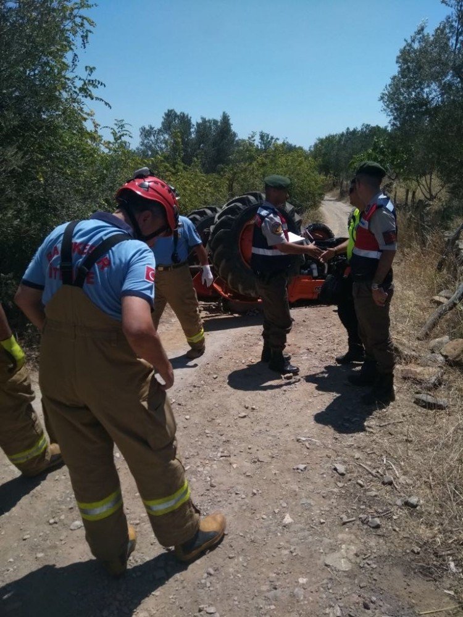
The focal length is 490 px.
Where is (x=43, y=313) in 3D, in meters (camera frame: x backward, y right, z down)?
(-2.43, -0.94, 0.02)

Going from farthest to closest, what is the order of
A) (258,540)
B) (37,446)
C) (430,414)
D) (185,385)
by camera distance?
(185,385) > (430,414) > (37,446) > (258,540)

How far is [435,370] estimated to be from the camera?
4387 millimetres

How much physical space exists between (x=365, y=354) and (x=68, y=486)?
2.68 m

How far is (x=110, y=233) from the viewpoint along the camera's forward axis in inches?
82.8

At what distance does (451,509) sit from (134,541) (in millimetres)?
1774

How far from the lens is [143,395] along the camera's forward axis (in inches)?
85.7

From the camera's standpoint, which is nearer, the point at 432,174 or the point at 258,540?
the point at 258,540

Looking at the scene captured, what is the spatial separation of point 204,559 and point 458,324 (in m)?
3.97

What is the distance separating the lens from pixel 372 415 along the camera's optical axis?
388cm

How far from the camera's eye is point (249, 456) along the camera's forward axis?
3471 millimetres

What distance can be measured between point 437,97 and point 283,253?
1029 cm

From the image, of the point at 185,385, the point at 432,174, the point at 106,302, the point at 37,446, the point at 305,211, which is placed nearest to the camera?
the point at 106,302

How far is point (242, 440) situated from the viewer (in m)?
3.67

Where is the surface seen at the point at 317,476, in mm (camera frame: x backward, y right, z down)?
(-3195, 565, 1100)

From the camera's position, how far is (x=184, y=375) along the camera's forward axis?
4.84 metres

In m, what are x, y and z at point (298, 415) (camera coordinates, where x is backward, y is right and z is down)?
(-3.95, 0.54, 0.87)

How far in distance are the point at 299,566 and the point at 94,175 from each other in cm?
575

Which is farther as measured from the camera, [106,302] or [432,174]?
[432,174]

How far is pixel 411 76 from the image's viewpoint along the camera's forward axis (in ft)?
42.9

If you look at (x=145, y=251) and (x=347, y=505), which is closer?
(x=145, y=251)

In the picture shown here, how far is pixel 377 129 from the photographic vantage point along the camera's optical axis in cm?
3934

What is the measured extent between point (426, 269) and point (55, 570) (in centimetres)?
660
